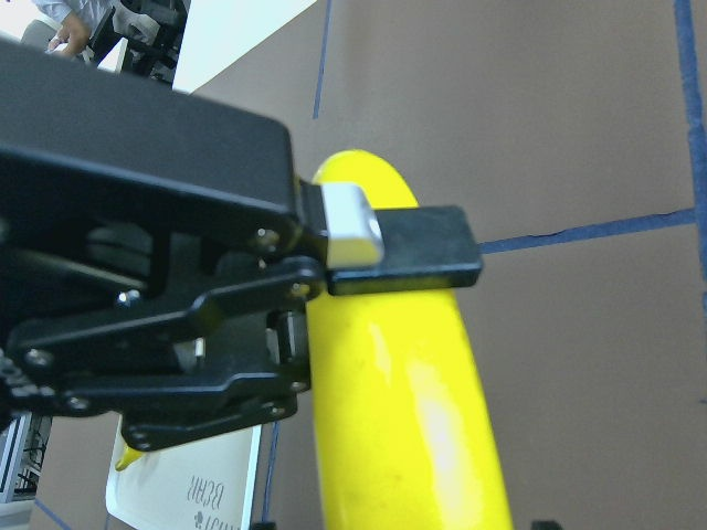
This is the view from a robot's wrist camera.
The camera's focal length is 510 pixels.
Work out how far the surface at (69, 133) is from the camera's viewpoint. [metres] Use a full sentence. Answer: The estimated depth of the surface at (69, 133) from the camera is 0.091 m.
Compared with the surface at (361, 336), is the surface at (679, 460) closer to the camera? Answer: No.
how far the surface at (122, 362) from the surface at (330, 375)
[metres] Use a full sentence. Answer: Taking depth into account, the surface at (122, 362) and the surface at (330, 375) are 0.056 m apart.
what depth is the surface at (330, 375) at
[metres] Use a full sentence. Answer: As far as I can tell, the surface at (330, 375) is 0.136 m from the camera.
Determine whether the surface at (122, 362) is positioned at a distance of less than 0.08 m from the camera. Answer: No.
